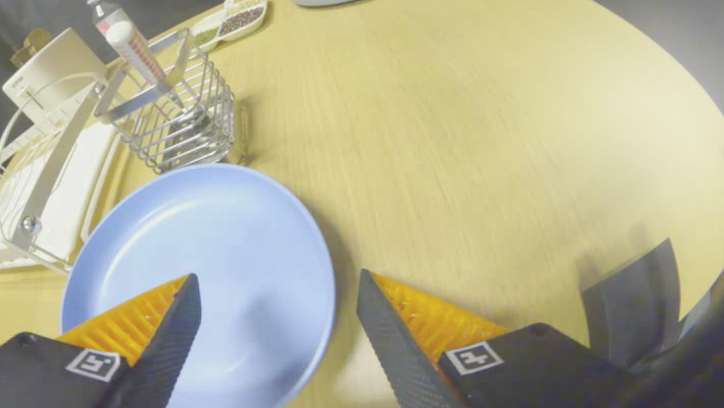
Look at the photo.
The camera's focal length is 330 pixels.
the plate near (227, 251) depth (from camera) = 19.3 cm
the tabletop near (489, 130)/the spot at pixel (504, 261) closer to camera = the spot at pixel (504, 261)
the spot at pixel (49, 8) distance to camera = 44.6 cm
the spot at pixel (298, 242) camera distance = 17.8 cm
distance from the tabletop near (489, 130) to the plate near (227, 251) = 19.1 cm
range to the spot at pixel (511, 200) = 17.7 cm
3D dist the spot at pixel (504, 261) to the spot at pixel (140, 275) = 23.3 cm
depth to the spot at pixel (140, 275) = 19.5 cm
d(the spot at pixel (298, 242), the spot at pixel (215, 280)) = 6.2 cm
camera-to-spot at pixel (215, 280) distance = 18.5 cm
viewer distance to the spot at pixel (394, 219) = 18.8 cm
